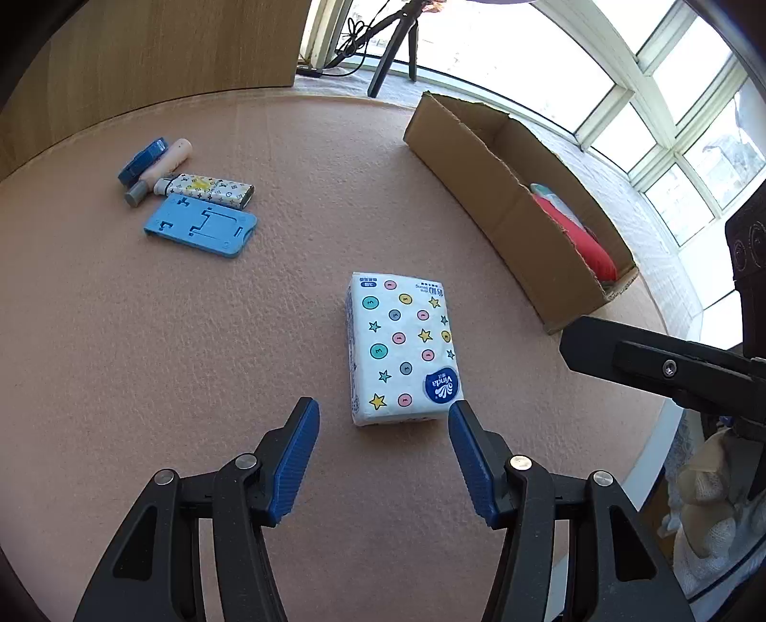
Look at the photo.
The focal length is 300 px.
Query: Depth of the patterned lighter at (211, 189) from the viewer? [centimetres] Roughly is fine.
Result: 17 cm
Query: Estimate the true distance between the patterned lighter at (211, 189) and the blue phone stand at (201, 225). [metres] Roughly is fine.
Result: 0.03 m
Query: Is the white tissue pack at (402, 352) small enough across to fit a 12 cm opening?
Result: yes
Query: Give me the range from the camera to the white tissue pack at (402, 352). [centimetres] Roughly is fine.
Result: 14 cm
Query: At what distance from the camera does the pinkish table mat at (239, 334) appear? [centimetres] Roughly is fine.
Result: 14 cm
